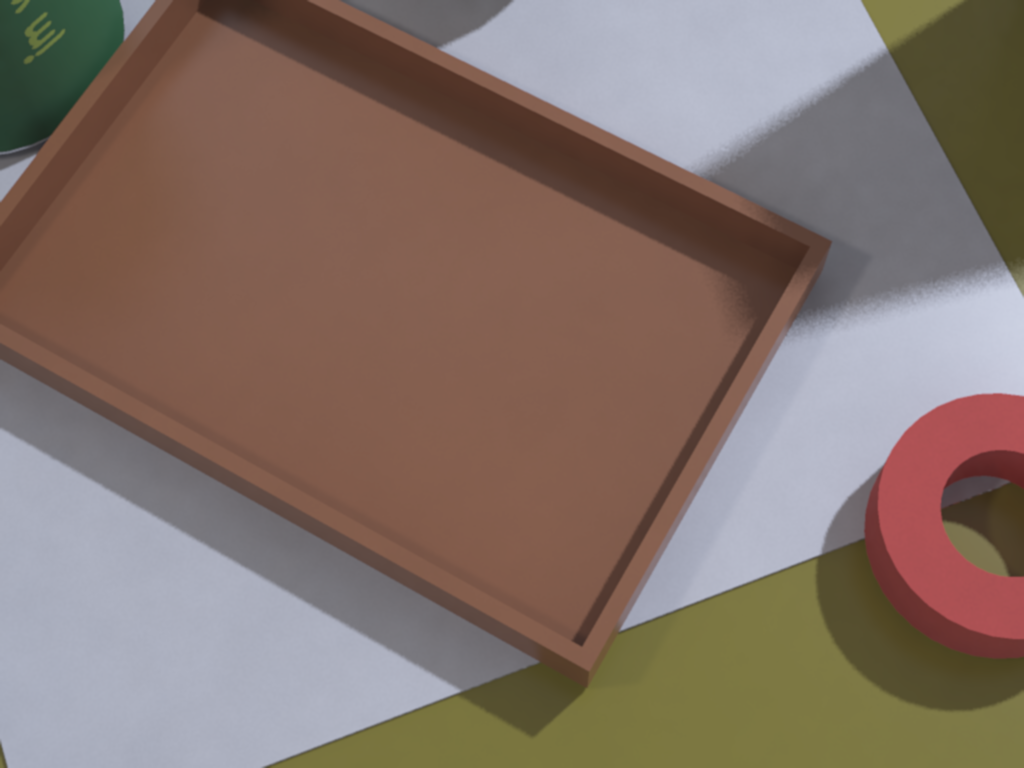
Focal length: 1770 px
Find the distance between point (x=336, y=431) and the camera. (in millimeters) about 451 millimeters
Estimate how far from the lens point (x=455, y=332) is. (in millimeters) about 461 millimeters
how far is point (x=917, y=283) from point (x=172, y=91) in real life
(in millimeters) about 209 millimeters
How distant is point (x=565, y=685) from point (x=455, y=332)? (in millimeters) about 96 millimeters
Tell me the distance from the viewpoint to point (x=565, y=685). (in millimeters) about 429 millimeters
Camera distance of point (x=172, y=91)? (in millimeters) about 490 millimeters
